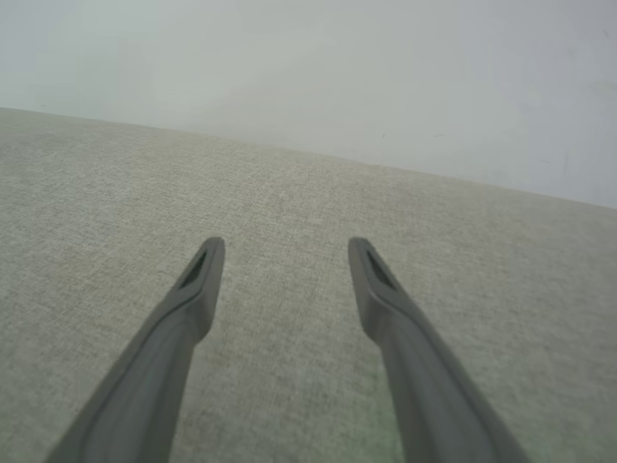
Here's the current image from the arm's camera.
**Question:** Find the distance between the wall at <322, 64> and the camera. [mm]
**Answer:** 425 mm

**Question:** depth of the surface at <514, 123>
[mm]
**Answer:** 407 mm

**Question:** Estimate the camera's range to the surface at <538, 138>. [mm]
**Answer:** 408 mm

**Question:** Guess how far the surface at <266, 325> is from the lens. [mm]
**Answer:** 120 mm

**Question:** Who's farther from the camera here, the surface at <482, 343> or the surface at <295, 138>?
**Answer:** the surface at <295, 138>

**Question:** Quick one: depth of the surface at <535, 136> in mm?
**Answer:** 409 mm

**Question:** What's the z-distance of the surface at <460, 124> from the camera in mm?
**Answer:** 424 mm

